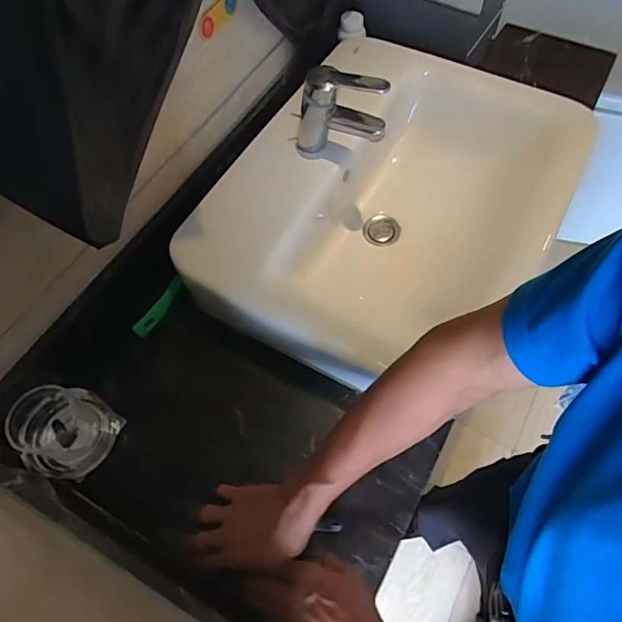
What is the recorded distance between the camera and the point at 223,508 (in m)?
0.506

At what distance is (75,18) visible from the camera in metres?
0.368

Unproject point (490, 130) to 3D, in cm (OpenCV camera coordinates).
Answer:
(26.7, -26.8, 67.8)

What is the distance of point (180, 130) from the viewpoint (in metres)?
0.615

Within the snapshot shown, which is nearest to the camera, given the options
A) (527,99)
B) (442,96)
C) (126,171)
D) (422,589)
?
(126,171)

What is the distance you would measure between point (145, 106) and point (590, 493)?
482 millimetres

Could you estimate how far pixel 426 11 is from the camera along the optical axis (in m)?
0.761

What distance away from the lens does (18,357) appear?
543 mm

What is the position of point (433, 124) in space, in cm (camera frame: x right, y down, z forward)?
(20.4, -31.1, 76.4)

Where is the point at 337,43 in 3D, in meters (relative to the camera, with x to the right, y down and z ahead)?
(0.047, -0.468, 0.804)

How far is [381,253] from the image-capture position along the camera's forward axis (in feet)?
2.476

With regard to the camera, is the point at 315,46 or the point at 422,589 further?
the point at 422,589

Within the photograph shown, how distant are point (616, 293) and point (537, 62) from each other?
76.6 cm

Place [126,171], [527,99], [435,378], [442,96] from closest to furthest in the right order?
[435,378]
[126,171]
[527,99]
[442,96]

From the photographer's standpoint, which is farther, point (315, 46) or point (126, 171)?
point (315, 46)

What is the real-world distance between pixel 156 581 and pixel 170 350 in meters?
0.303

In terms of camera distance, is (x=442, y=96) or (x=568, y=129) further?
(x=442, y=96)

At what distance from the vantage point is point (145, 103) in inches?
17.81

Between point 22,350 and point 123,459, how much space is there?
0.183 metres

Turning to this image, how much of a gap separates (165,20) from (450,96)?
466mm

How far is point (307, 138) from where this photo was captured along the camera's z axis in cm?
65.7

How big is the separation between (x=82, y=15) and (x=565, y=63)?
2.713ft

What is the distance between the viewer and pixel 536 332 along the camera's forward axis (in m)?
0.297
